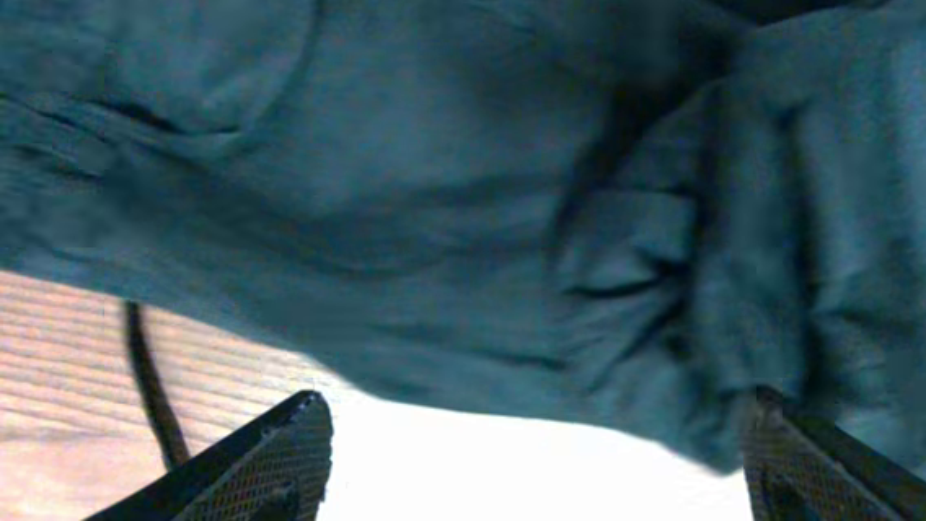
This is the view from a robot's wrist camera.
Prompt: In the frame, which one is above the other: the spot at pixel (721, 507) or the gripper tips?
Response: the gripper tips

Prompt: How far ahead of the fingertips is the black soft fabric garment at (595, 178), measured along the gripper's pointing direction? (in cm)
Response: ~15.4 centimetres

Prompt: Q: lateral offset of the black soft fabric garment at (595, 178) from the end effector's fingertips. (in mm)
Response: 32 millimetres right

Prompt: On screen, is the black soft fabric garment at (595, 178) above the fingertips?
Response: yes

